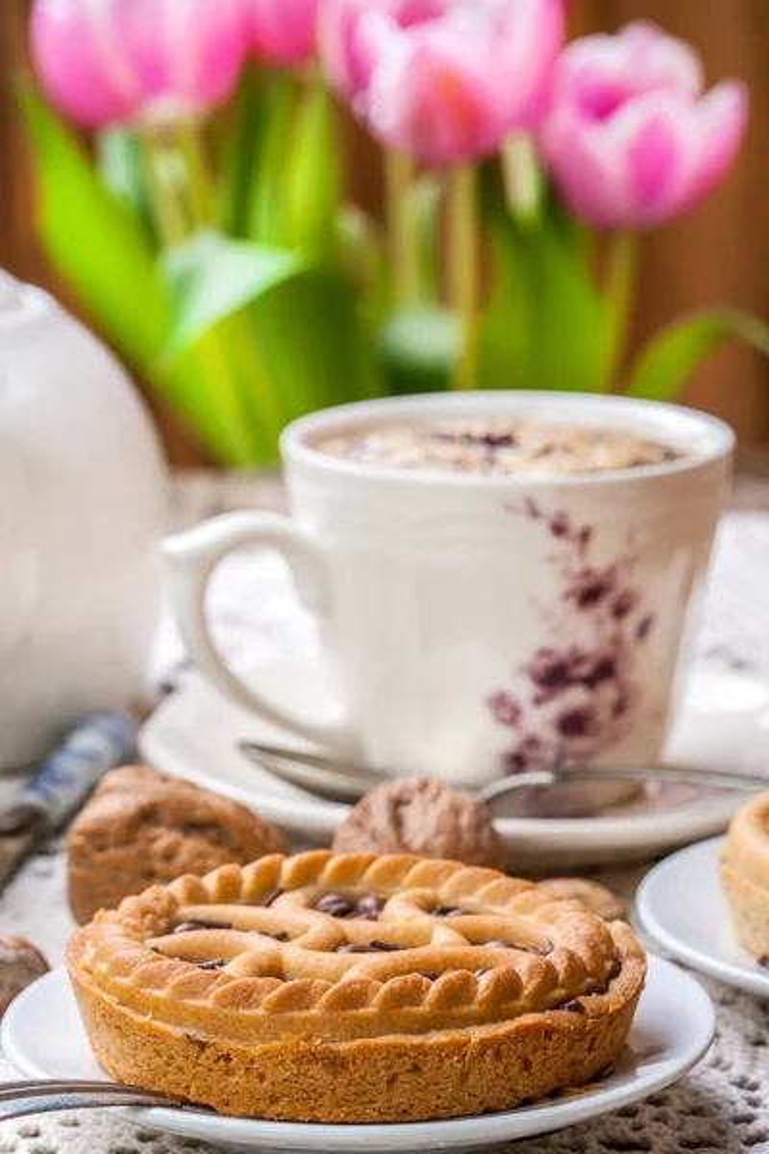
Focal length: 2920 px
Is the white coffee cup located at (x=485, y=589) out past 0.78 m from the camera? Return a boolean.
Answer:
False
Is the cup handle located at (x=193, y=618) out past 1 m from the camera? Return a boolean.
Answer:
False
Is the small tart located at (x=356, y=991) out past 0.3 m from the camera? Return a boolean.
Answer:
True
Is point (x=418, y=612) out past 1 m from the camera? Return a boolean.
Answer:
False
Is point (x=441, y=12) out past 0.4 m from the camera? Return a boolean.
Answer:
True
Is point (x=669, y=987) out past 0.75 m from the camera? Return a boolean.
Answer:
False
